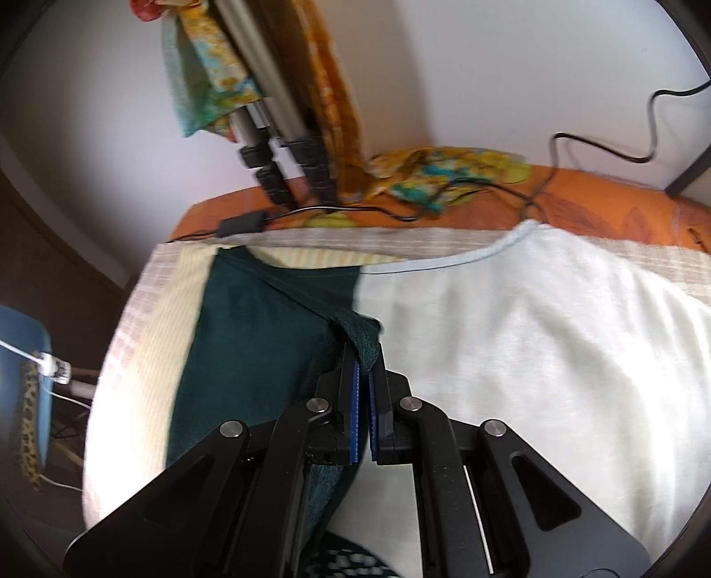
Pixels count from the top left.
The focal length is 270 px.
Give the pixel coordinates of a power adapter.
(242,222)
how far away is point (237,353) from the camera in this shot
6.8 inches
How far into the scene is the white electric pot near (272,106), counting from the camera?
white electric pot not found
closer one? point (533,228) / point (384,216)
point (533,228)
